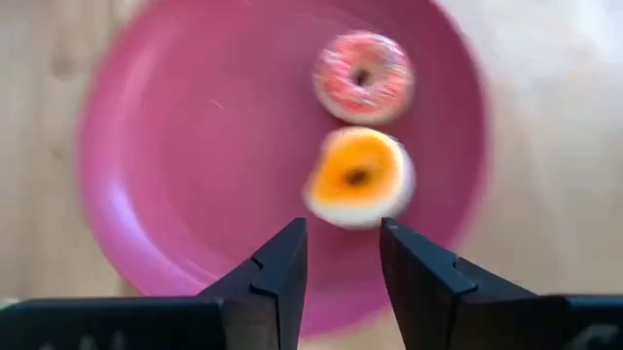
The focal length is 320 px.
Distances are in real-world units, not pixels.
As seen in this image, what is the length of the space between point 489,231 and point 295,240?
11.7 centimetres

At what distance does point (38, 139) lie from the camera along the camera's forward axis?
186 mm

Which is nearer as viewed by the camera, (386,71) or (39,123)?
(386,71)

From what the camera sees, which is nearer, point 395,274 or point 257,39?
point 395,274

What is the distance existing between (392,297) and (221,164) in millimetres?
115

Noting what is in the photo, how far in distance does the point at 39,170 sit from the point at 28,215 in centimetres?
2.6

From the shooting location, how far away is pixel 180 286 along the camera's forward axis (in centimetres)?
15.0

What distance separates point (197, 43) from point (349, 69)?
90mm

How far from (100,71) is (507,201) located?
21.9cm

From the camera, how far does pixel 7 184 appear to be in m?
0.181

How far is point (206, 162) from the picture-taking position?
0.170m

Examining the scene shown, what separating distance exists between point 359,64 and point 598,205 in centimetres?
13.8

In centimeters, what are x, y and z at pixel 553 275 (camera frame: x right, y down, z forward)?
(11.4, 4.8, 15.1)

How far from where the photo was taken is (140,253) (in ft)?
0.512

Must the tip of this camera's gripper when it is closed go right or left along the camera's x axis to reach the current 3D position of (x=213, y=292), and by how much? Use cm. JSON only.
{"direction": "left", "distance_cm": 3.0}

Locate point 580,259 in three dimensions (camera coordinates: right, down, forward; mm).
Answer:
(128, 41, 151)

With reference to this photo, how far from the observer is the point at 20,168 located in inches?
7.20

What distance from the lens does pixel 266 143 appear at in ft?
0.558

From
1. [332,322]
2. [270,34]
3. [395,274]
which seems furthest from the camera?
[270,34]

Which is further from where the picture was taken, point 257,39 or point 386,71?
point 257,39

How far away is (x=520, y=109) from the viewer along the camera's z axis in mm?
170

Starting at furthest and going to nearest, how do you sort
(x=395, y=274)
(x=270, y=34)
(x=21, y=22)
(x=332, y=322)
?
1. (x=21, y=22)
2. (x=270, y=34)
3. (x=332, y=322)
4. (x=395, y=274)

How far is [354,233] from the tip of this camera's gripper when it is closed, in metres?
0.047

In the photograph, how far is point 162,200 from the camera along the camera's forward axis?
16.6 cm

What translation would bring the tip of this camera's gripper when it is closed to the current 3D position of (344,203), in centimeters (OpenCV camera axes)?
(0.2, -0.5, 3.8)

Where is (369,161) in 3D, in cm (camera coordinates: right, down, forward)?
(2.5, -0.6, 15.0)

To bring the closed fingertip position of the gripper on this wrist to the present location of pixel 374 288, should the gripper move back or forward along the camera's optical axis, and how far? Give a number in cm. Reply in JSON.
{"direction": "forward", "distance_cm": 3.1}
